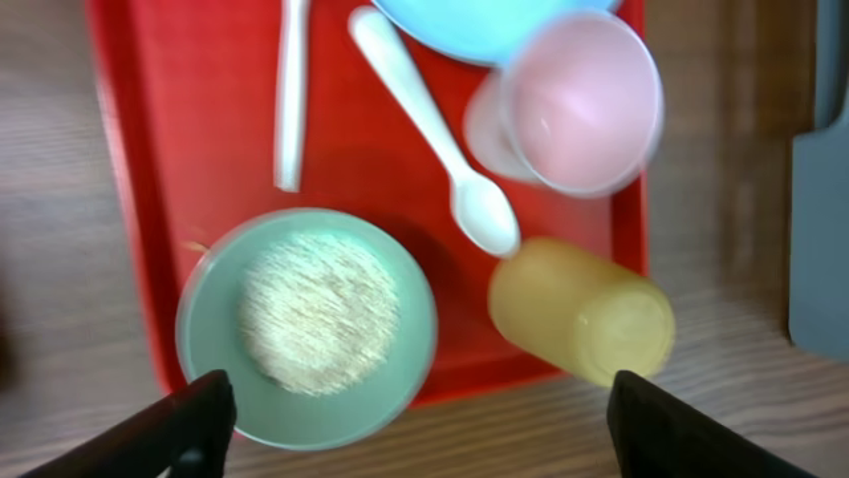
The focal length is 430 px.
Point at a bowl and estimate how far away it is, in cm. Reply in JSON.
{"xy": [289, 420], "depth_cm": 22.6}
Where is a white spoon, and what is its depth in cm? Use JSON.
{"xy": [482, 210], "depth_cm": 25.9}
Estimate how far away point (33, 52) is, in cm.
21.2
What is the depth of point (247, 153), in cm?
23.5
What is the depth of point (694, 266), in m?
0.31
